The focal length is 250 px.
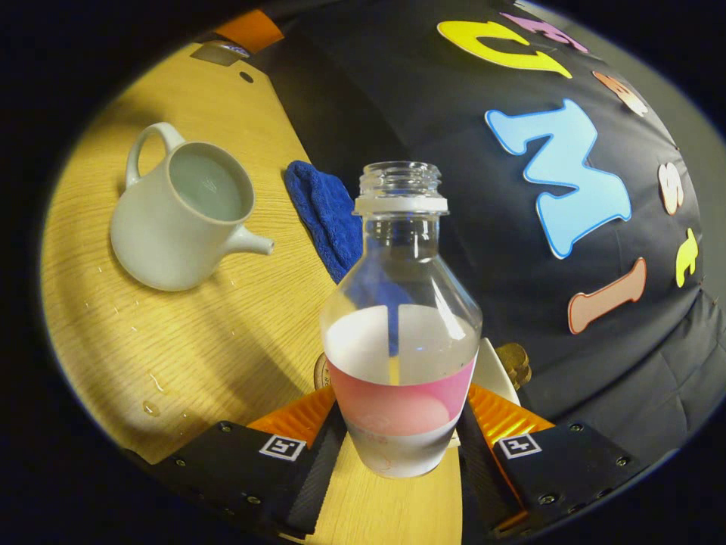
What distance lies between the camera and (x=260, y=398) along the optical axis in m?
0.138

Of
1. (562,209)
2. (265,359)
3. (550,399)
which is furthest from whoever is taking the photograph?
(550,399)

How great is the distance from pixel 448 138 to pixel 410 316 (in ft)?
1.361

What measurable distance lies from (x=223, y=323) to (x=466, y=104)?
1.674 feet

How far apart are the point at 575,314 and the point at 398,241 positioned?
0.590 metres

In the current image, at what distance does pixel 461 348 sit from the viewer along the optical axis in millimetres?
73

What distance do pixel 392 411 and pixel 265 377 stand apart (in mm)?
120

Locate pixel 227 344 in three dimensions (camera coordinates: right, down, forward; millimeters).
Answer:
(-97, 55, 144)

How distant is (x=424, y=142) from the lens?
1.179 ft

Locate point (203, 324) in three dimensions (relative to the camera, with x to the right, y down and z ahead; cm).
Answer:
(-10.9, 3.8, 13.4)

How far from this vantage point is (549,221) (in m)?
0.349

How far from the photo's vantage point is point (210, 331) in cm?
13.6

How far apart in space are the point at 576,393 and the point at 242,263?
0.941 meters

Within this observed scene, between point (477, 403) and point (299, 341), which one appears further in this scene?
point (299, 341)

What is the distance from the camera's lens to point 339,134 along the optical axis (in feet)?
1.287

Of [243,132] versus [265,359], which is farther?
[243,132]

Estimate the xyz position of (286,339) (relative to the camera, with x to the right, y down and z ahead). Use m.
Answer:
(-0.069, 0.066, 0.199)

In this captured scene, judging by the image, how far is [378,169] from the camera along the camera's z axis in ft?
0.262

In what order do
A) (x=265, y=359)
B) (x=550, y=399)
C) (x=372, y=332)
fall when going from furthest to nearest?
(x=550, y=399) → (x=265, y=359) → (x=372, y=332)

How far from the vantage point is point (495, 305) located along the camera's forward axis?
1.395ft

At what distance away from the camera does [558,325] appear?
1.352ft

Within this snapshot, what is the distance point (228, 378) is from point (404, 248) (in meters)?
0.145

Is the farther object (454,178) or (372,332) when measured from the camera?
(454,178)
